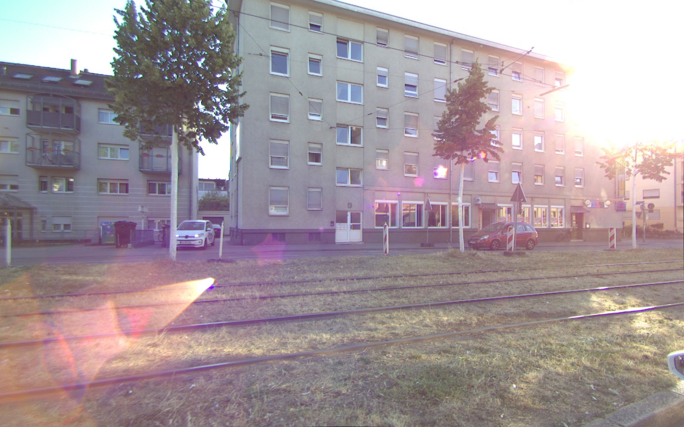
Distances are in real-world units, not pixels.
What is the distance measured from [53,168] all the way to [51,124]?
347 cm

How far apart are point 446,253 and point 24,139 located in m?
34.0

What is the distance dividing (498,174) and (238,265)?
24113mm

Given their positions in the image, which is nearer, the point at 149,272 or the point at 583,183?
the point at 149,272

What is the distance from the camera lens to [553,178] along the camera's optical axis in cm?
3081

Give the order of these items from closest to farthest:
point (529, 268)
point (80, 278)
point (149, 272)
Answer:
point (80, 278) < point (149, 272) < point (529, 268)

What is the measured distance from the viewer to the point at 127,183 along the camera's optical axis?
30.8m

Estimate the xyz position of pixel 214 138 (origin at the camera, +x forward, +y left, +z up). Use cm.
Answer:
(1088, 403, 232)

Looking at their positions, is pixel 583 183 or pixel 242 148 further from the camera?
pixel 583 183

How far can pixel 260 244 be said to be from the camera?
19418mm

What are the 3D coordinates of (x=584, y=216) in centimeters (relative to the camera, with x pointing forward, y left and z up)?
(3188, -2178, -8)

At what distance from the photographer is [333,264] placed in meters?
10.3

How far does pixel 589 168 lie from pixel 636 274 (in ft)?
88.9

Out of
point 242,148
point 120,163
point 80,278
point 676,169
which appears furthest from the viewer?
point 676,169

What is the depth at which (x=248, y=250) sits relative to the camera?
54.7ft

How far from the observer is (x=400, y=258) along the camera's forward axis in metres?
11.7

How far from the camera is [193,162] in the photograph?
121ft

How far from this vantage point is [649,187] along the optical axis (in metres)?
49.2

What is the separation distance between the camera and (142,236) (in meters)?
23.0

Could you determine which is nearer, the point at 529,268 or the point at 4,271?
the point at 4,271

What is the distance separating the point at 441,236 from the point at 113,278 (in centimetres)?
2160

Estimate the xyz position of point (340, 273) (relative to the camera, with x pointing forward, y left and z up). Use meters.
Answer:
(9.14, 0.12, -1.43)

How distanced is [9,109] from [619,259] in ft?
142
